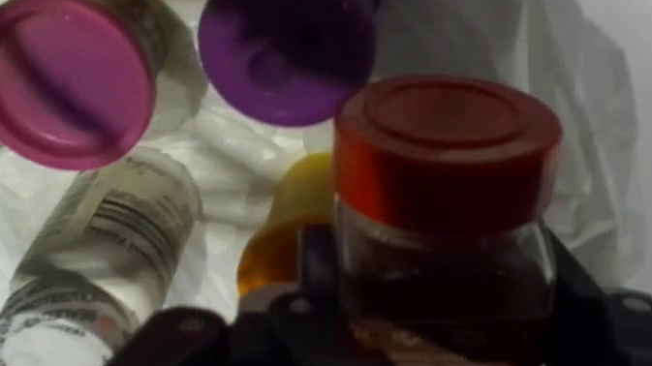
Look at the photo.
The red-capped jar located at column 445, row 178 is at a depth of 0.125 metres.
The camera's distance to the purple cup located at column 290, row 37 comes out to 0.175 metres.
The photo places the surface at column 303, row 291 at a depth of 0.130 metres.
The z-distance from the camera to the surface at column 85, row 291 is 0.201 metres.
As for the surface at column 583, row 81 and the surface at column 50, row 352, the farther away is the surface at column 583, row 81.
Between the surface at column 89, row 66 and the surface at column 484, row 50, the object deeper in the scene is the surface at column 484, row 50.
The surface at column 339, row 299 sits 0.134 metres from the camera.
